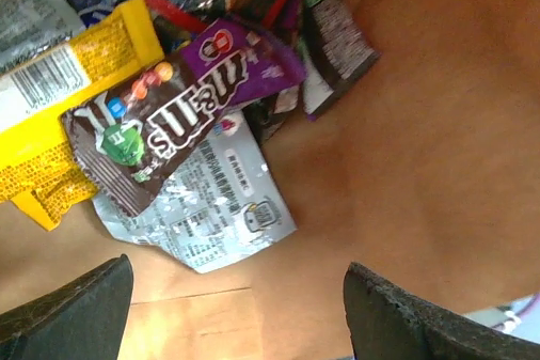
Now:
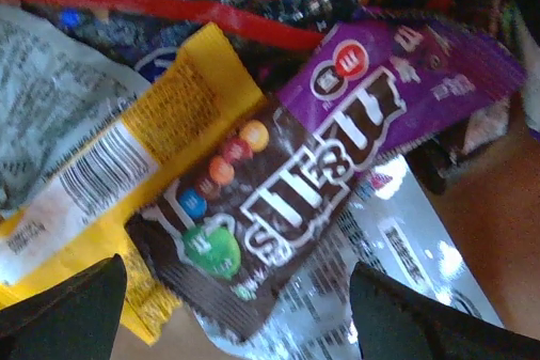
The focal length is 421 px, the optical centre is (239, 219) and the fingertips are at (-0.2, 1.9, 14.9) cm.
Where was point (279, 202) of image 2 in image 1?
[171, 118]
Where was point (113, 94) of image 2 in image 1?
[55, 27]
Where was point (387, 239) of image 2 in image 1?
[229, 161]
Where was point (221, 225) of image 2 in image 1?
[133, 126]
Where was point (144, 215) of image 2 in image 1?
[76, 113]
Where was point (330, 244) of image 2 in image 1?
[194, 159]
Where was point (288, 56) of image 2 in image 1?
[179, 33]
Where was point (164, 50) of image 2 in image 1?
[102, 7]
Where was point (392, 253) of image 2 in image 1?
[231, 170]
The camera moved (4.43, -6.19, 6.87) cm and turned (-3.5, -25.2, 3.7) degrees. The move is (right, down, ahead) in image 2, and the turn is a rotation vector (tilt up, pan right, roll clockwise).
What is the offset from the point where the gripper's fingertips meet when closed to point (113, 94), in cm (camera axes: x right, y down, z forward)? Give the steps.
In image 1: (55, 27)
Lens distortion: small
Without the rotation = (55, 27) rotated by (3.5, 25.2, -3.7) degrees = (237, 20)
Shift in x = 237 - 113 = 124 px
Pixels from centre = 237 - 239 = -2 px
Depth = (focal length * move right - pixels from centre * move ahead) / shift = (421 * 4.43 - (-2) * 6.87) / 124 = (1865.03 - (-13.74)) / 124 = 1878.77 / 124 = 15.2 cm
Right of the camera = (x - centre x) * depth / focal length = (113 - 239) * 15.2 / 421 = -4.5 cm
Down from the camera = (y - centre y) * depth / focal length = (94 - 219) * 15.2 / 421 = -4.5 cm
From the fingertips = (right, down, depth) - fingertips = (-4.5, -4.5, 15.2) - (-0.2, 1.9, 14.9) = (-4.3, -6.4, 0.3) cm
Is that point where the fingertips would close? no
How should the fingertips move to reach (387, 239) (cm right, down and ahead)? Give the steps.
In image 1: (229, 161)
Lens distortion: small
Without the rotation = (229, 161) rotated by (3.5, 25.2, -3.7) degrees = (421, 122)
Shift in y = 122 - 239 = -117 px
Pixels from centre = 122 - 219 = -97 px
Depth = (focal length * move down - pixels from centre * move ahead) / shift = (421 * (-6.19) - (-97) * 6.87) / (-117) = (-2605.99 - (-666.39)) / (-117) = -1939.6 / (-117) = 16.6 cm
Right of the camera = (x - centre x) * depth / focal length = (387 - 239) * 16.6 / 421 = 5.8 cm
Down from the camera = (y - centre y) * depth / focal length = (239 - 219) * 16.6 / 421 = 0.8 cm
From the fingertips = (right, down, depth) - fingertips = (5.8, 0.8, 16.6) - (-0.2, 1.9, 14.9) = (6.0, -1.1, 1.7) cm
Is that point where the fingertips would close? no
